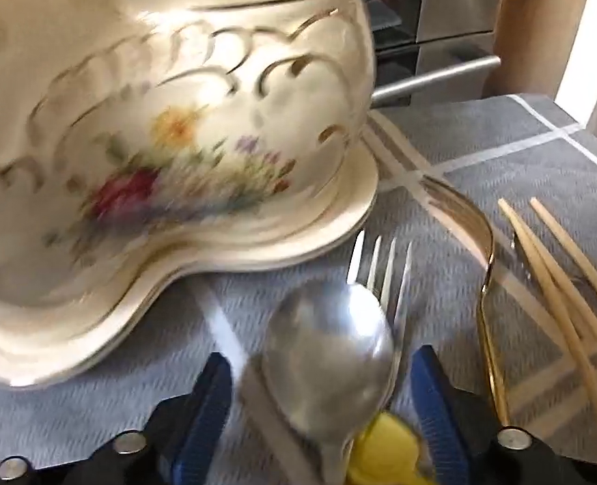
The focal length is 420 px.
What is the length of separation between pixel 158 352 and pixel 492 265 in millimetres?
137

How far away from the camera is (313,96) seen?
10.0cm

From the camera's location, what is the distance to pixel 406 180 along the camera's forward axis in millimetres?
199

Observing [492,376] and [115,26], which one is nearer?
[115,26]

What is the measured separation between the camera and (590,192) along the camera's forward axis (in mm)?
196

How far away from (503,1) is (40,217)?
0.716 meters

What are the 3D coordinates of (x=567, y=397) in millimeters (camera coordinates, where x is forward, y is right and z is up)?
(123, 98, -57)

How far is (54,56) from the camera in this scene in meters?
0.070

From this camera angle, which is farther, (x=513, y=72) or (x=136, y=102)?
(x=513, y=72)

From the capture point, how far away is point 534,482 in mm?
58

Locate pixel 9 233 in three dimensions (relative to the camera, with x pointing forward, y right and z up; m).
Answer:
(0.078, -0.065, 0.002)

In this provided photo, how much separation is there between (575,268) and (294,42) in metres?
0.153

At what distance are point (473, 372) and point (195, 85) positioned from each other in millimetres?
126

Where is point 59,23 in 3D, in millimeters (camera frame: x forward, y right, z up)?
(68, -50, 45)

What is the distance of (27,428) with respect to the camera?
117mm

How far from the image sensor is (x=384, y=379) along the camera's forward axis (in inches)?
5.03

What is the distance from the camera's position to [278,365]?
13.1 cm

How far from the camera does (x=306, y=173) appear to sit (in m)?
0.119

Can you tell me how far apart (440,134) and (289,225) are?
13.2 centimetres

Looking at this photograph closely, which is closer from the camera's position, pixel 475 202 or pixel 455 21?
pixel 475 202

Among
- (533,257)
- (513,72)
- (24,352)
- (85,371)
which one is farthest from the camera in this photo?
(513,72)

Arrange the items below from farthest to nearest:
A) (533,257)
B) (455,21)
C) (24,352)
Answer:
(455,21), (533,257), (24,352)

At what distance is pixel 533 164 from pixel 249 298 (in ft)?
0.570
